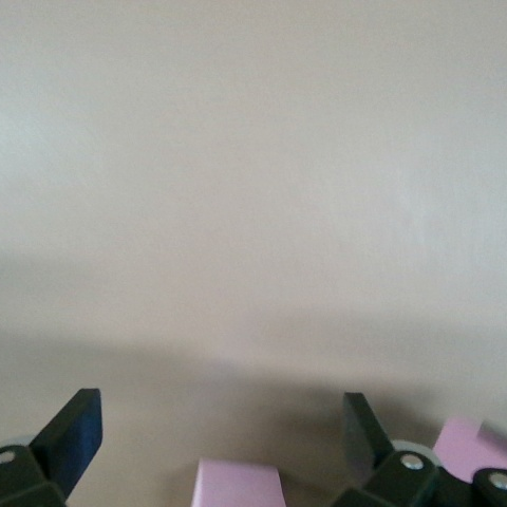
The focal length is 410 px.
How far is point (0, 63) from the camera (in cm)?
27.5
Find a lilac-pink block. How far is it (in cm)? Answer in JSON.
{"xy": [225, 483], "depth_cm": 28.7}
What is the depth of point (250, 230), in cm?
30.0
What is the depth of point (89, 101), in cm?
28.2
